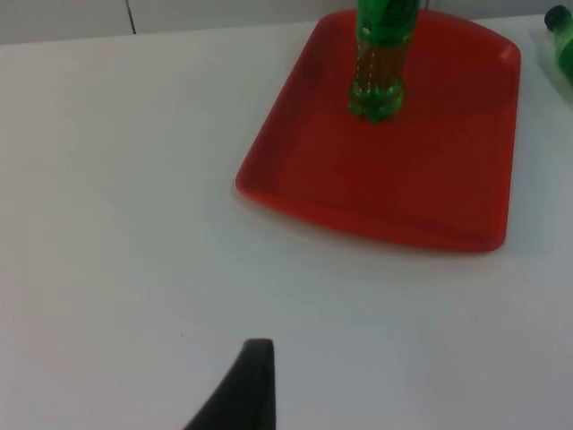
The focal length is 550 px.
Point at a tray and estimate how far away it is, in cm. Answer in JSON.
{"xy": [430, 178], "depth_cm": 55.2}
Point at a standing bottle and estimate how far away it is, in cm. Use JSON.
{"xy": [380, 63], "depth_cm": 55.3}
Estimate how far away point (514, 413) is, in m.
0.403
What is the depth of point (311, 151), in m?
0.576
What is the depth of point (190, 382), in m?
0.417
